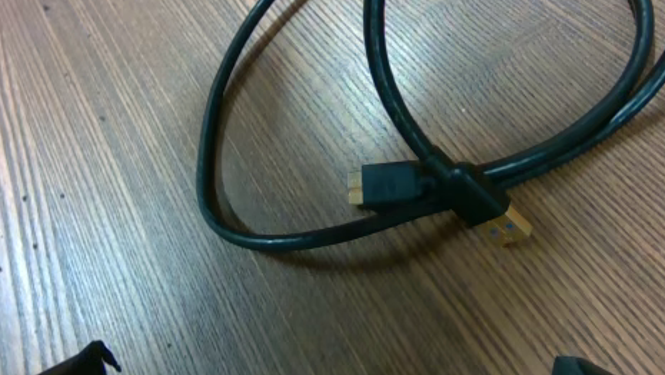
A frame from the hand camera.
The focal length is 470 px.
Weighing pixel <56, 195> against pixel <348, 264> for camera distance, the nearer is pixel <348, 264>.
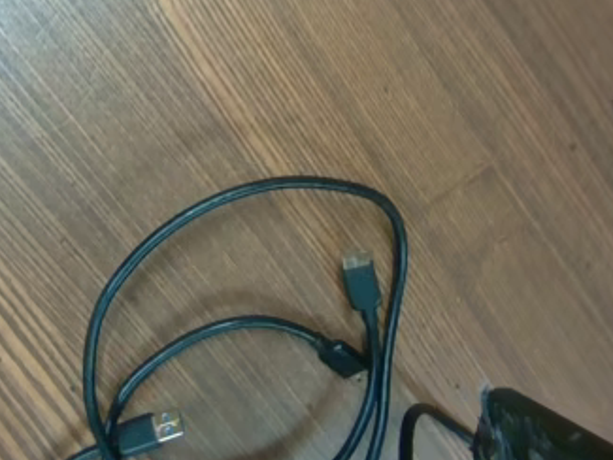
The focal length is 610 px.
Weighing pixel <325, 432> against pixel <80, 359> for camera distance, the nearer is pixel <80, 359>.
